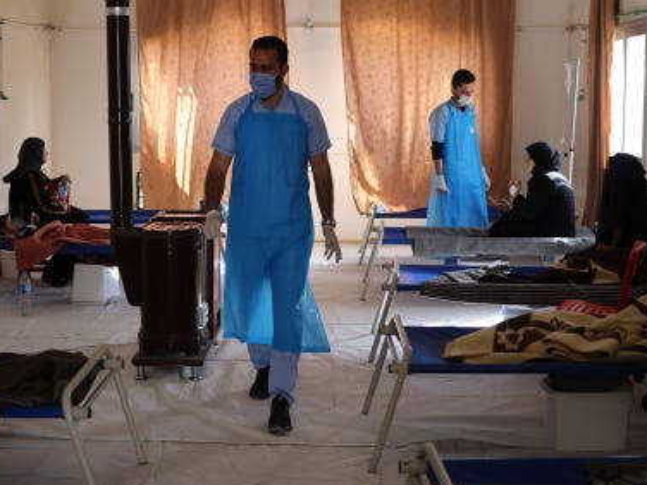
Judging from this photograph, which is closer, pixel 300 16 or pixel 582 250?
pixel 582 250

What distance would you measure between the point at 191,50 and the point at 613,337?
5925 mm

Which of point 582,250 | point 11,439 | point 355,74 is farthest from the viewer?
point 355,74

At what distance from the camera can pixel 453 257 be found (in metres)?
6.76

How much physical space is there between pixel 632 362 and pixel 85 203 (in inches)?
261

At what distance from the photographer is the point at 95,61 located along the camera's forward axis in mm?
9633

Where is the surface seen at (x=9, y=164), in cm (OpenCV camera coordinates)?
(-217, -54, 833)

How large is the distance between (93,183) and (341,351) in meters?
4.44

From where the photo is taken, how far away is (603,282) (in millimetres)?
5585

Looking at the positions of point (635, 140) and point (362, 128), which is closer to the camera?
point (635, 140)

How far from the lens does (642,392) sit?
525 centimetres

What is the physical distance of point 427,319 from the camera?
6.84 m

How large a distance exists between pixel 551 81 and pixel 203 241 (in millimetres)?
4854

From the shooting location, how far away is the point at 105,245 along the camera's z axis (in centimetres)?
709

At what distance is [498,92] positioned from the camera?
9432mm

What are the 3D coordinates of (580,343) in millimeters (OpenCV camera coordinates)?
(871, 341, 4103)

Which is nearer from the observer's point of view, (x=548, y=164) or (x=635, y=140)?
(x=548, y=164)

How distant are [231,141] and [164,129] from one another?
16.2 ft

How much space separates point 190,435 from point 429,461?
2.00 m

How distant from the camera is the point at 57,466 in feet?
13.8

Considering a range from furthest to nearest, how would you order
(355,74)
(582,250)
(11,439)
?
(355,74), (582,250), (11,439)

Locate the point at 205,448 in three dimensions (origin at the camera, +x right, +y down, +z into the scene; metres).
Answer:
(-0.43, 0.76, 4.46)

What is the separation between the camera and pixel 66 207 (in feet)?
25.4
